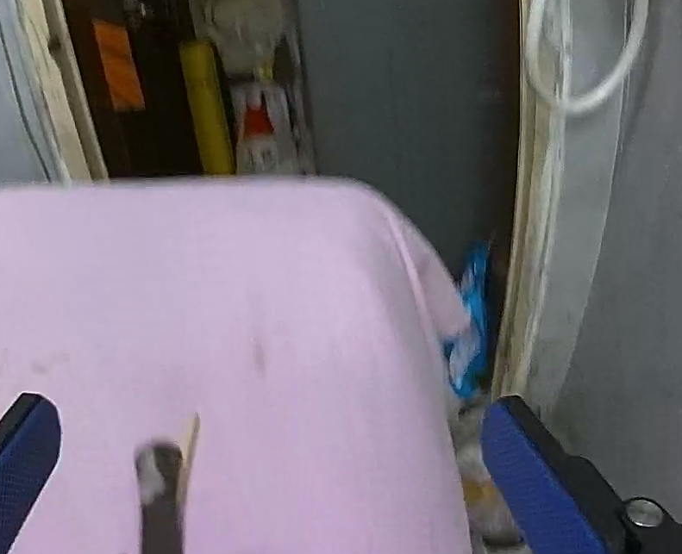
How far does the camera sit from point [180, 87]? Depth: 1416 mm.
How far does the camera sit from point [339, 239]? Depth: 374 mm.
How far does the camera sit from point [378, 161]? Depth: 1140 mm.
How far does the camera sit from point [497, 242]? Depth: 1069 mm.
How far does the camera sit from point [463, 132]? Depth: 1123 mm.
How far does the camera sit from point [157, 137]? Depth: 1374 mm.
